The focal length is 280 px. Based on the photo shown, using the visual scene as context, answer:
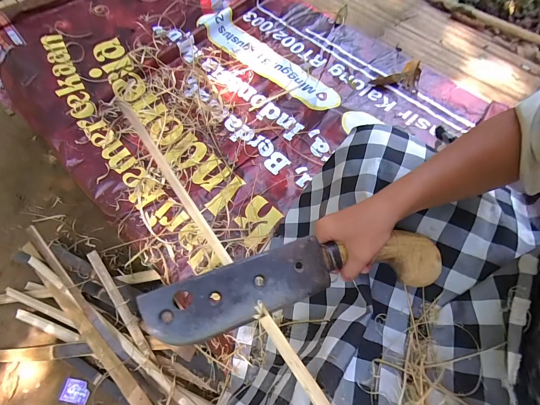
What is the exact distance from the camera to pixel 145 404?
0.672 m

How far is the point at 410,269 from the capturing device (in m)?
0.372

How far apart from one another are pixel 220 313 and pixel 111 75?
766mm

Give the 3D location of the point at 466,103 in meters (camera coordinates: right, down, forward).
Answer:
(0.510, -0.259, 0.737)

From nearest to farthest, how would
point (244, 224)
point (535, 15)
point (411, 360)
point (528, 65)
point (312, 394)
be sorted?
point (312, 394) → point (411, 360) → point (244, 224) → point (528, 65) → point (535, 15)

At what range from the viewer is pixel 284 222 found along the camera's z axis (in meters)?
0.577

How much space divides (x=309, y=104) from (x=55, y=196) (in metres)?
1.055

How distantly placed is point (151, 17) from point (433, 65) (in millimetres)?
874

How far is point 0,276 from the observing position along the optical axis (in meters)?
0.971

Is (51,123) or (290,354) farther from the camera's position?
(51,123)

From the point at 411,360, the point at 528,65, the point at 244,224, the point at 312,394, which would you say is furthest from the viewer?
the point at 528,65

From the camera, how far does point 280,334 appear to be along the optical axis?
319 mm

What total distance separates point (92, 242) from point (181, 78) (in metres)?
0.695

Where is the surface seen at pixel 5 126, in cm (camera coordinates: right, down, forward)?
(-118.3, -34.1, 126.6)

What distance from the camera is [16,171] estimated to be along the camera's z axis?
3.871 ft

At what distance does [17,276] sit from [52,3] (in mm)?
888

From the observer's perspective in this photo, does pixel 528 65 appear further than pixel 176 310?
Yes

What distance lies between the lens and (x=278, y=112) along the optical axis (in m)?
0.724

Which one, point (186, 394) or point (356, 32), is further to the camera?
point (356, 32)

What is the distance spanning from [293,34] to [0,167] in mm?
1292

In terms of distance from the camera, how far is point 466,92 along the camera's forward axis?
2.471 ft

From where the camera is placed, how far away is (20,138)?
122.9cm

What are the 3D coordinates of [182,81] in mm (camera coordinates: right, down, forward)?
(-231, -318, 745)
